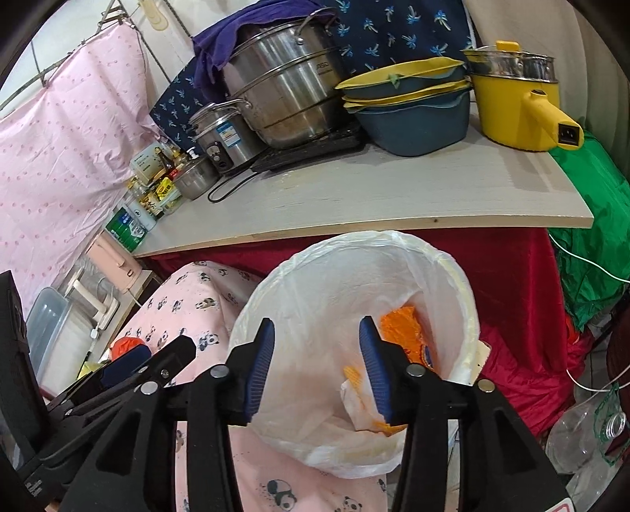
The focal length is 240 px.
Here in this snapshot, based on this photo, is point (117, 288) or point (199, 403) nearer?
point (199, 403)

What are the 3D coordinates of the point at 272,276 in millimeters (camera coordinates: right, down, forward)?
(-56, 15, 308)

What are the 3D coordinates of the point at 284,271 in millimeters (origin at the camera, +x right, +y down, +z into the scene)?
(-41, 8, 310)

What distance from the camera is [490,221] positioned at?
212 millimetres

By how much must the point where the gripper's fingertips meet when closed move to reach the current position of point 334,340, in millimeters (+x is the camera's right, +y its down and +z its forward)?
(29, 89, 263)

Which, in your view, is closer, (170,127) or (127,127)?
(127,127)

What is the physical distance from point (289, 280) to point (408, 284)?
0.153 m

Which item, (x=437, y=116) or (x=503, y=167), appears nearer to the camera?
(x=503, y=167)

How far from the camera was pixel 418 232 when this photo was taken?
10.53 inches

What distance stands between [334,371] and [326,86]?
0.544 metres

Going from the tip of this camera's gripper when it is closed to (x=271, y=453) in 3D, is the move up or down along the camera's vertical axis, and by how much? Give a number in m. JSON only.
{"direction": "down", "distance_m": 0.135}

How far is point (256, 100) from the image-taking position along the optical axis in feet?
1.317

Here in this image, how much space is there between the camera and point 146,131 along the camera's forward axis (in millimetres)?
927

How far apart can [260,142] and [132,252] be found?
73.2cm

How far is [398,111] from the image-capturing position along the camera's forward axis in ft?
0.918

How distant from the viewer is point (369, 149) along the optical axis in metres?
0.433

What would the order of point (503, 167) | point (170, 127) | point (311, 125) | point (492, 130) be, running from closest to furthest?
point (503, 167)
point (492, 130)
point (311, 125)
point (170, 127)

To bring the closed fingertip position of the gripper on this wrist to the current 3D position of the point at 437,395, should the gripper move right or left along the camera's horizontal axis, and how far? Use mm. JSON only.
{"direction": "right", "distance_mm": 38}

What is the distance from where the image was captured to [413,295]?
0.982 ft

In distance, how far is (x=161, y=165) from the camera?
1.030m

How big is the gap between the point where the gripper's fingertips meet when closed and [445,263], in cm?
15.4

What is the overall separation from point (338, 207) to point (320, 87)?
0.911 ft

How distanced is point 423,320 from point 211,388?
300 millimetres

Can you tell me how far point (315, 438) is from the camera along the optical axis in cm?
18.5

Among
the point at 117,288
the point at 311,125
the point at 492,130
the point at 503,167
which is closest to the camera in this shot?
the point at 503,167

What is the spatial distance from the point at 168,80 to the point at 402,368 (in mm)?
1469

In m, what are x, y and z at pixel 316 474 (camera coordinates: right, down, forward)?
(0.000, 0.194, 0.164)
